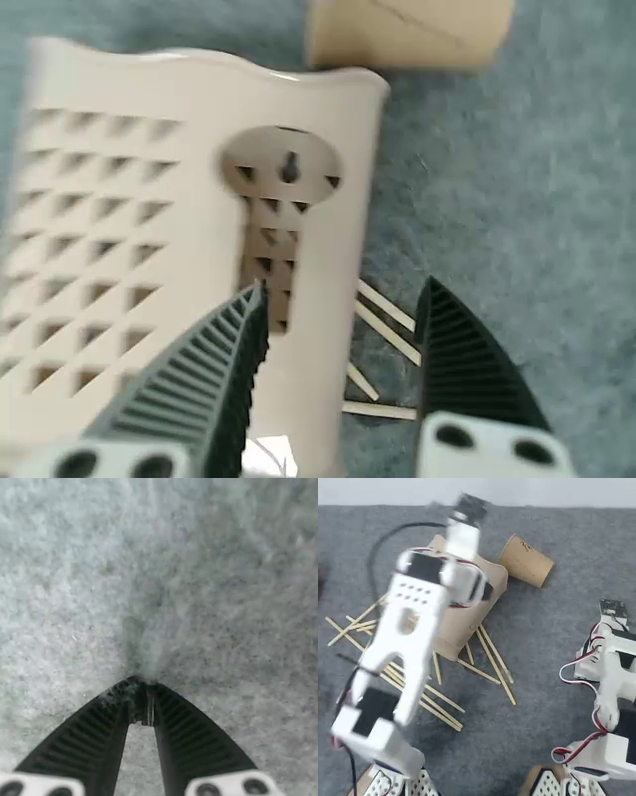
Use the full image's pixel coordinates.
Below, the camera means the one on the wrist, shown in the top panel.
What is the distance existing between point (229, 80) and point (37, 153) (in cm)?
9.4

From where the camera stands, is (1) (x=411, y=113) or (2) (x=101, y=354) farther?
(1) (x=411, y=113)

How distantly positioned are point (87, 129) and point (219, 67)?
66 mm

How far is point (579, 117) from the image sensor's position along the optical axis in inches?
9.74

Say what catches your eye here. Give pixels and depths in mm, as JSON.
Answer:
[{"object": "basket", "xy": [150, 229], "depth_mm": 198}]

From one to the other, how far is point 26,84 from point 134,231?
14.1 centimetres

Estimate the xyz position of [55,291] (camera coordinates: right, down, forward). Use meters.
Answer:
(-0.113, 0.023, 0.196)

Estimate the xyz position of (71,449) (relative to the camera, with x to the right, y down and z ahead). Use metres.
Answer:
(-0.040, 0.034, 0.073)

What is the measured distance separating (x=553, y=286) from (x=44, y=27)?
0.326m

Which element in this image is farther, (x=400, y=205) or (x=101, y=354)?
(x=400, y=205)

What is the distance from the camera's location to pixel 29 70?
263mm

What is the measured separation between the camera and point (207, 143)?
0.668 feet

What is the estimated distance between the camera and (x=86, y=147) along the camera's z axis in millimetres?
204

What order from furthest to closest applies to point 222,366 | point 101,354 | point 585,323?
point 585,323
point 101,354
point 222,366

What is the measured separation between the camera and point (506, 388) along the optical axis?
0.088 m

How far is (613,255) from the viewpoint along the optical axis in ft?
0.787

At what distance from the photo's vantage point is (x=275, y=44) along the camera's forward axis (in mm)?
261

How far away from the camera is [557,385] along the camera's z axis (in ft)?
0.772
